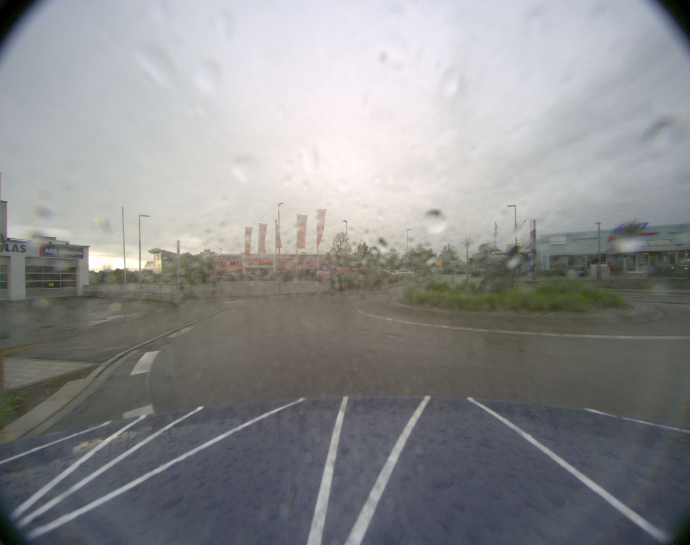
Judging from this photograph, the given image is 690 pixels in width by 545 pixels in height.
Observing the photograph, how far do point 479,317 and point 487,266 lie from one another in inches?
215

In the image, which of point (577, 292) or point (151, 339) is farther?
point (577, 292)

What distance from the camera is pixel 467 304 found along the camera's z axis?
343 inches

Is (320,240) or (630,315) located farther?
(320,240)

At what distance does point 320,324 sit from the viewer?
345 inches

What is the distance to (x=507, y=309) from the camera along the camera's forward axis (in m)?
8.37

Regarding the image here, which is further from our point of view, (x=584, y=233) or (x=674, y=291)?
(x=584, y=233)

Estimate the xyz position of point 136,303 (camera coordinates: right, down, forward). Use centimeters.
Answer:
(-1463, 199, 1688)

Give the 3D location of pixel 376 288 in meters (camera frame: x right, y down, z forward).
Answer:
(3.60, 1.60, 28.56)

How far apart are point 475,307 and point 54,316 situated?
18.7 metres

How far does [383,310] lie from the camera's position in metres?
11.3

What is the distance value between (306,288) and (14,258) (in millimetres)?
23910

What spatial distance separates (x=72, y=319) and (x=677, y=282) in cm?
3554

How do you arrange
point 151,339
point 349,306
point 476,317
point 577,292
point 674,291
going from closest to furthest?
point 151,339 < point 476,317 < point 577,292 < point 349,306 < point 674,291

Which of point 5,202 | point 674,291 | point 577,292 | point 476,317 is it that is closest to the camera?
point 476,317

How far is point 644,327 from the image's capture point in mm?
6500

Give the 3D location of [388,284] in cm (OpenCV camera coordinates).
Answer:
(566, 122, 3252)

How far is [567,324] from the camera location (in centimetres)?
681

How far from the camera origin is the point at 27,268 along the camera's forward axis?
19.5 meters

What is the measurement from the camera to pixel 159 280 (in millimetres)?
61442

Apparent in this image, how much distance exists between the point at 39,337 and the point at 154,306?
26.2ft

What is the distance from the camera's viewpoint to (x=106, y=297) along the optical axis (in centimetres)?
2080

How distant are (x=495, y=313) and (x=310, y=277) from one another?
24.4m
